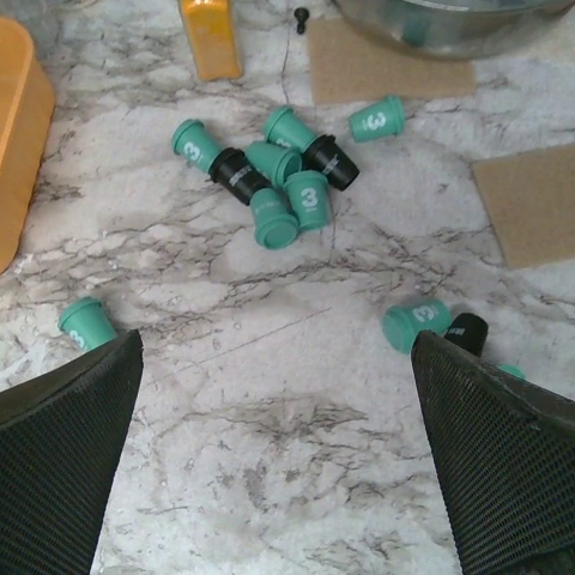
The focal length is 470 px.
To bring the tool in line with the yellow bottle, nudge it left.
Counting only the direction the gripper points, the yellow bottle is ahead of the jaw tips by thirty-four centimetres.
